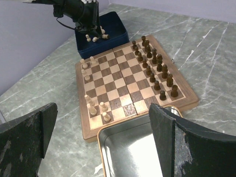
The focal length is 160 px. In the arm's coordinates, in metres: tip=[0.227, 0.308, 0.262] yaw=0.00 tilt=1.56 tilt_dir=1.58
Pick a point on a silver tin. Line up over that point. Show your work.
Silver tin: pixel (130, 148)
Spot straight below the gripper: (139, 168)
Gap right in the image ≈ -0.016 m
Gap up in the image ≈ 0.045 m
Image right, in the arm's axes = (cos(yaw), sin(yaw)) = (cos(0.00), sin(0.00)) = (1.000, 0.000)
Image up, in the arm's axes = (-sin(yaw), cos(yaw)) = (0.000, 1.000)
Move = gap right × image right + gap up × image up = -0.016 × (1.000, 0.000) + 0.045 × (0.000, 1.000) = (-0.016, 0.045) m
Goal = tip + move = (0.227, 0.308) + (-0.016, 0.045) = (0.211, 0.353) m
Distance to move = √((-0.016)² + 0.045²) = 0.048 m
Already lined up (within 0.02 m)? 0.048 ≥ 0.02, so no
